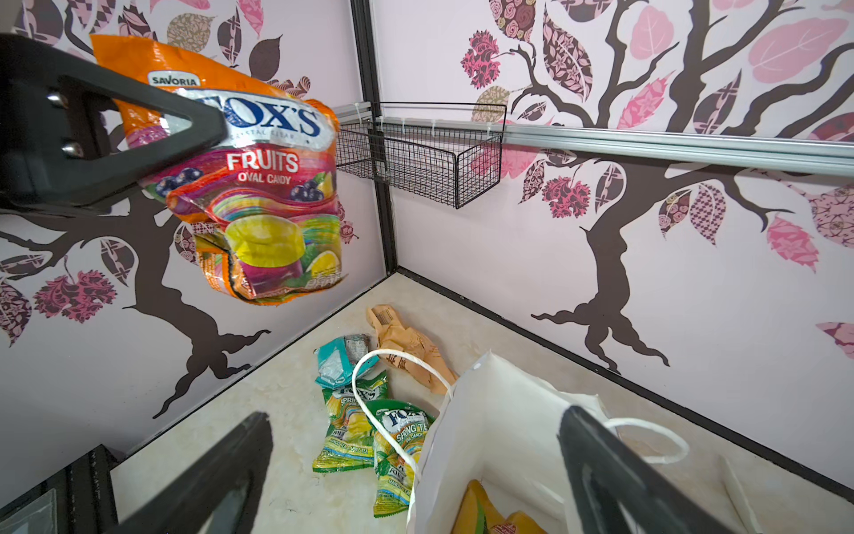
(1) Which fits the blank to make this true, closer to or farther from: 'the yellow packet near column 481, row 508 is ___ the camera than the orange fruit-candy packet near column 258, row 185'?
Solution: farther from
(2) Suppose a depth sensor read the yellow packet near column 481, row 508 as exactly as far away as the orange fruit-candy packet near column 258, row 185, and the reading for the orange fruit-candy packet near column 258, row 185 was accurate. Was the reading for the yellow packet near column 481, row 508 too high or too low?
Solution: too low
(3) In a per-half count of items, which half's total, right or left, does the orange fruit-candy packet near column 258, row 185 not add to?
Solution: right
(4) If a printer prints this photo starting from its bottom edge, which of the yellow packet near column 481, row 508 or the orange fruit-candy packet near column 258, row 185 gets printed first?
Solution: the yellow packet
